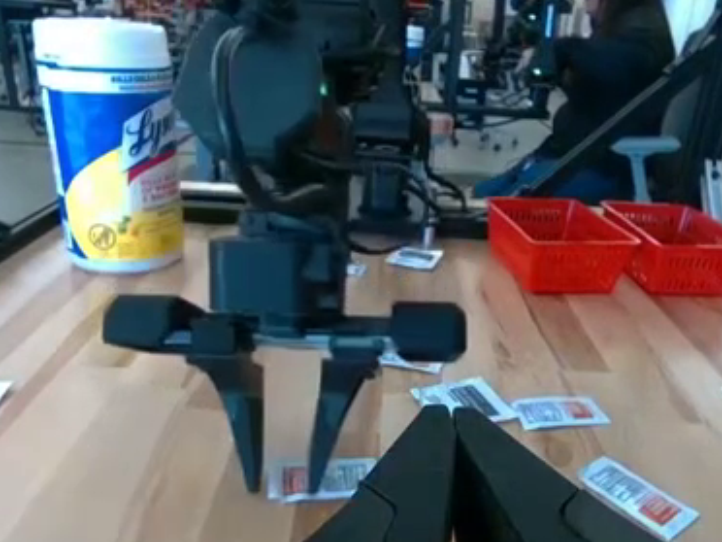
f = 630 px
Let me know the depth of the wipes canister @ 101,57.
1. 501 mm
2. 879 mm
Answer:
1
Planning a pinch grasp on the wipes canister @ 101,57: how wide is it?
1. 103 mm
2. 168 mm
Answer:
1
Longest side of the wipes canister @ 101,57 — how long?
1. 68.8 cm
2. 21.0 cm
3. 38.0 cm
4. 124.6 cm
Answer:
2
